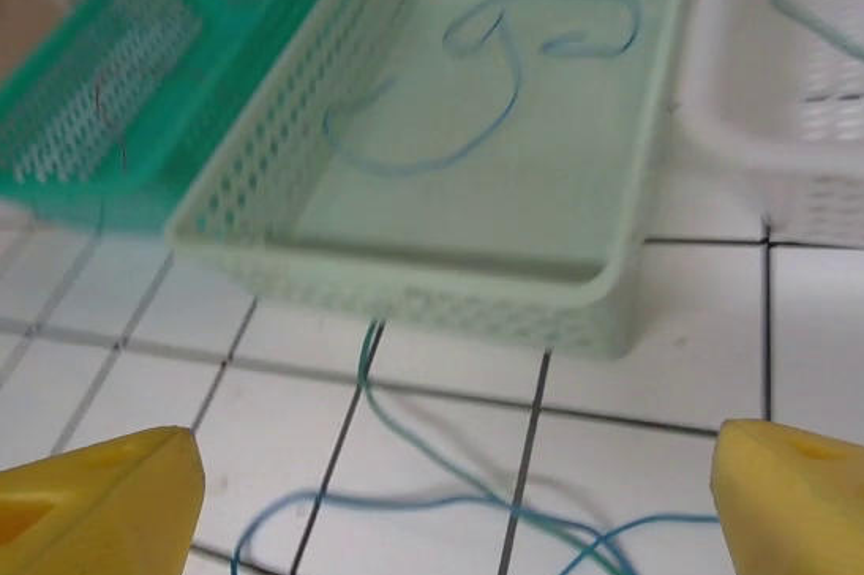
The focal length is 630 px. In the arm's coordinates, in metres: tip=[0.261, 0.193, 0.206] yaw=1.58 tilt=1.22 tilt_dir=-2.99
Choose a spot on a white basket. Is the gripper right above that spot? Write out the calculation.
White basket: pixel (760, 65)
Where the gripper would land: below the picture
Offset right in the picture ≈ 0.121 m
Offset up in the picture ≈ 0.245 m
Picture right, in the arm's axes = (cos(yaw), sin(yaw)) = (cos(1.58), sin(1.58)) = (-0.009, 1.000)
Picture up, in the arm's axes = (-sin(yaw), cos(yaw)) = (-1.000, -0.009)
Move = offset right × picture right + offset up × picture up = 0.121 × (-0.009, 1.000) + 0.245 × (-1.000, -0.009) = (-0.246, 0.119) m
New position = tip + move = (0.261, 0.193) + (-0.246, 0.119) = (0.015, 0.312) m
Distance to move = √((-0.246)² + 0.119²) = 0.273 m
Lined up (within 0.02 m)? 0.273 ≥ 0.02, so no
